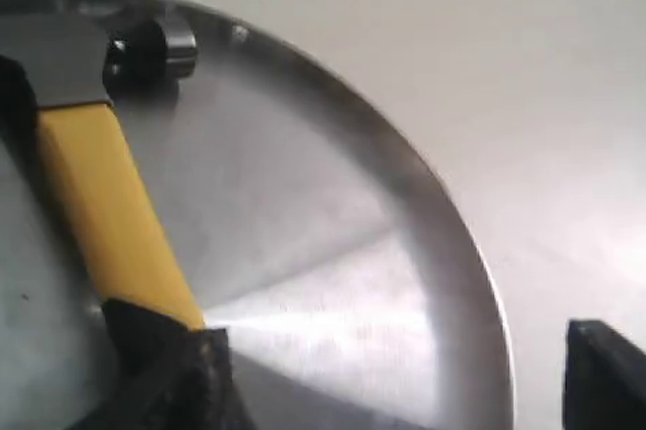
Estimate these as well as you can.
Question: The plate at [324, 245], left or right of the fingertips, and how much (cm)? Don't use digits.
Answer: left by three centimetres

Question: For alignment with the hammer at [41, 70], how much vertical motion in the tool frame does the gripper need (cm)? Don't use digits.
Answer: up by three centimetres

Question: Depth reading at the hammer at [41, 70] (cm)? Don't use digits.
Answer: twenty-one centimetres

